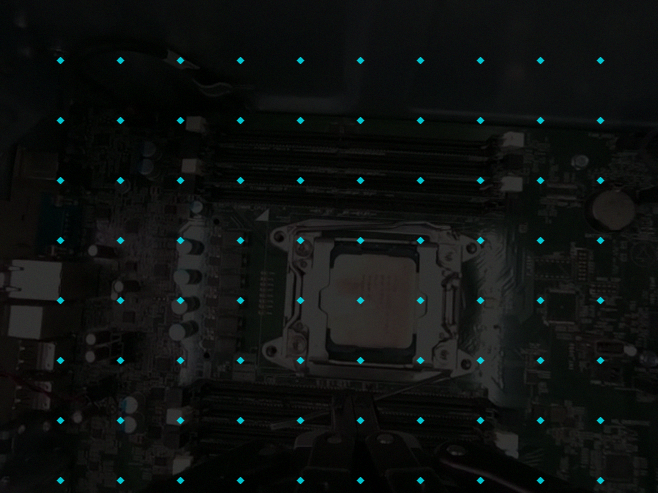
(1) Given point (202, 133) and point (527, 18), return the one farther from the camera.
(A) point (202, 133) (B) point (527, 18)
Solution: (A)
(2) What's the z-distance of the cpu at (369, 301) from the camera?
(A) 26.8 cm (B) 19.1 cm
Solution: (B)
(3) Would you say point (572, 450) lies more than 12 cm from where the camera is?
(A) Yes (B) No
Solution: (A)
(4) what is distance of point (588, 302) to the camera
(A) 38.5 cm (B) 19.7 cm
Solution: (B)
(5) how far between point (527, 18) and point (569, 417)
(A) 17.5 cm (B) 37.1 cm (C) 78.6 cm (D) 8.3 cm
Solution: (A)
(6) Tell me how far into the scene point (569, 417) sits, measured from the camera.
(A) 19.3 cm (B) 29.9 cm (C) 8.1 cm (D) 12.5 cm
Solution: (A)
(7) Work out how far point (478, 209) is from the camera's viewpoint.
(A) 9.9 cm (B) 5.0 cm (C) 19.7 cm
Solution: (C)
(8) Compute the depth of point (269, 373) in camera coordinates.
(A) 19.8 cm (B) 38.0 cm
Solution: (A)
